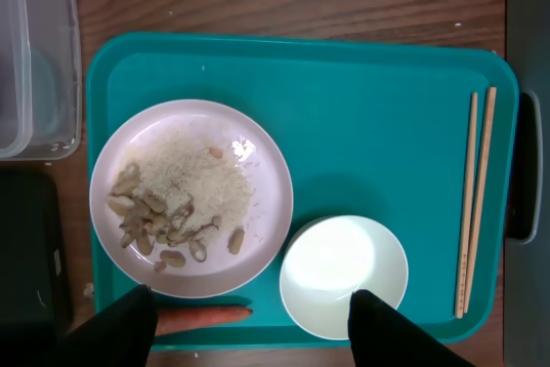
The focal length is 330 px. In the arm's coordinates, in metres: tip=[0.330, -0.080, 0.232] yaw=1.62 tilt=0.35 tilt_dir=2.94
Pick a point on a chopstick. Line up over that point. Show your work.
Chopstick: pixel (470, 169)
Where the gripper would land: (232, 193)
Gap right in the picture ≈ 0.244 m
Gap up in the picture ≈ 0.023 m
Picture right, in the arm's axes = (cos(yaw), sin(yaw)) = (cos(1.62), sin(1.62)) = (-0.049, 0.999)
Picture up, in the arm's axes = (-sin(yaw), cos(yaw)) = (-0.999, -0.049)
Move = gap right · picture right + gap up · picture up = 0.244 · (-0.049, 0.999) + 0.023 · (-0.999, -0.049) = (-0.035, 0.243) m
Goal = tip + move = (0.330, -0.080) + (-0.035, 0.243) = (0.295, 0.163) m
Length of the move = √((-0.035)² + 0.243²) = 0.246 m
Already lined up (within 0.02 m)? 0.246 ≥ 0.02, so no
